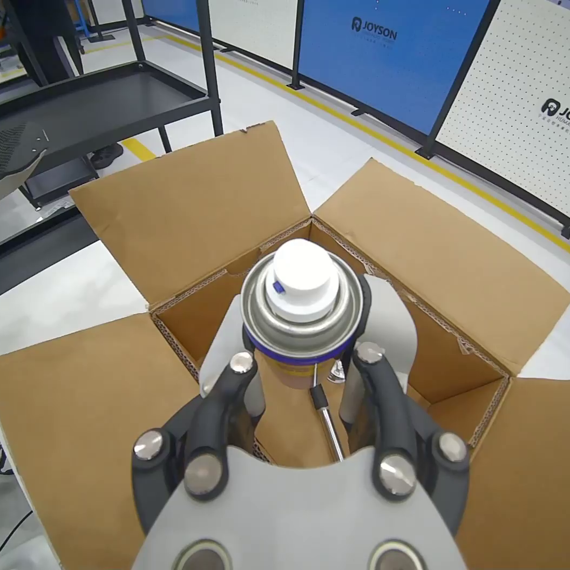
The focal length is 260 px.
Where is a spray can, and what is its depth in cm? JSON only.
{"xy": [301, 294], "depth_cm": 7.5}
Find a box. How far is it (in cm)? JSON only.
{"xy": [191, 216], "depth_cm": 26.4}
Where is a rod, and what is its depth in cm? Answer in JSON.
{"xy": [327, 418], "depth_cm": 34.8}
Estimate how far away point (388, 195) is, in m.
0.344
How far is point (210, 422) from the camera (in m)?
0.069
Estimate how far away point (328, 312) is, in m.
0.084
